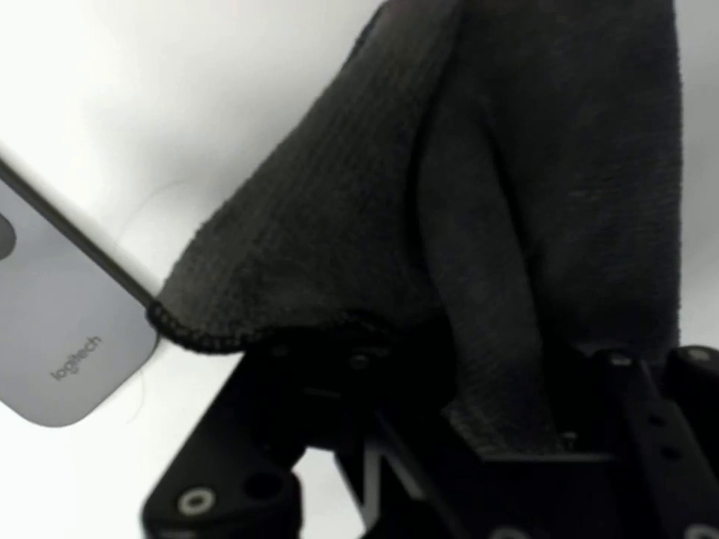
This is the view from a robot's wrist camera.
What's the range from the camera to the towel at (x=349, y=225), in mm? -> 115 mm
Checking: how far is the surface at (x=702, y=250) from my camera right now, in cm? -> 17.1 cm
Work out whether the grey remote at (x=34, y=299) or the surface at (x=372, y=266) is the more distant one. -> The grey remote at (x=34, y=299)
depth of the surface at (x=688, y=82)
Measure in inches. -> 6.2 in
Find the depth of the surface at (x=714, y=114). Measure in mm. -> 161 mm
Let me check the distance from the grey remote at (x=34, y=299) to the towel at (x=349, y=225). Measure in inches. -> 3.5 in
